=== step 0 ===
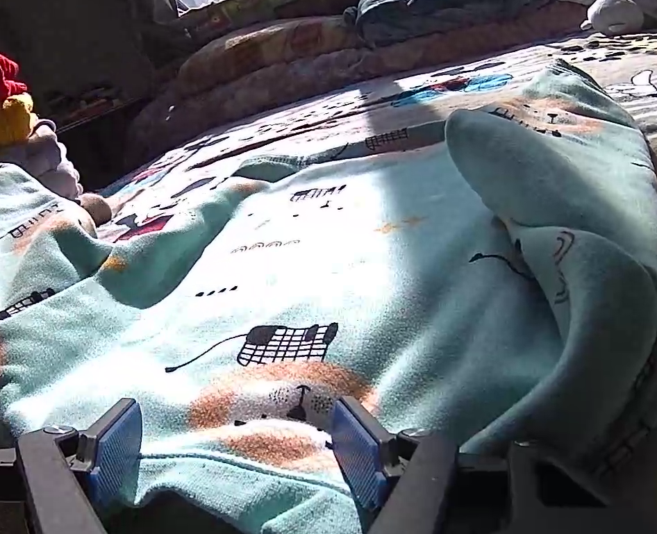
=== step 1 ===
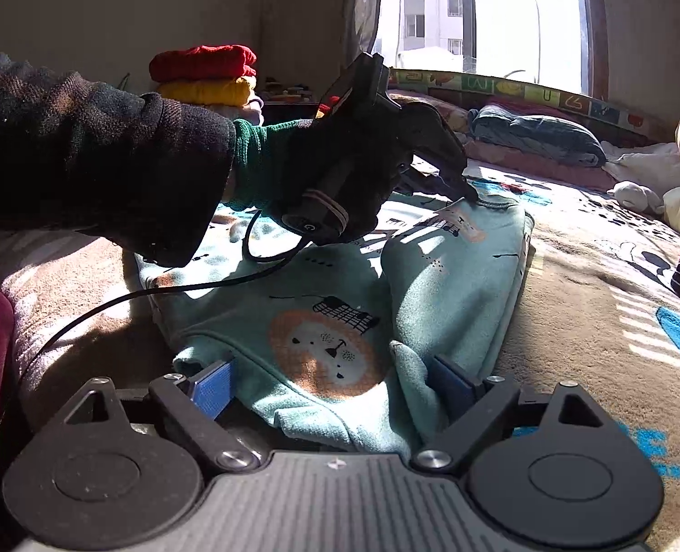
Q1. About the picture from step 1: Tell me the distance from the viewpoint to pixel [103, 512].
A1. roughly 3.3 cm

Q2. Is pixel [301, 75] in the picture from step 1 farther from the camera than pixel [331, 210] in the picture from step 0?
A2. yes

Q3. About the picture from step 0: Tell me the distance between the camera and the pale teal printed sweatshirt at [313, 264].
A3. roughly 24.5 cm

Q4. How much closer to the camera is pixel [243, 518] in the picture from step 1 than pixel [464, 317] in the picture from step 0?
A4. 12.6 cm

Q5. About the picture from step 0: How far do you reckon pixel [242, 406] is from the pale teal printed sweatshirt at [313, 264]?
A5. roughly 10.0 cm

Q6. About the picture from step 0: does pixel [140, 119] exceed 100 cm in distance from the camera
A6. yes

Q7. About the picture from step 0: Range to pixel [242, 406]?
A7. roughly 15.9 cm

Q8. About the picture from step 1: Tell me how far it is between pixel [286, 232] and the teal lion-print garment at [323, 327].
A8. roughly 15.7 cm

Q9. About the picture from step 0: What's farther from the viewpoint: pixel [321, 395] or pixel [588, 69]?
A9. pixel [588, 69]

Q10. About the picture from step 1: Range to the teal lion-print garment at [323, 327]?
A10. roughly 18.4 cm

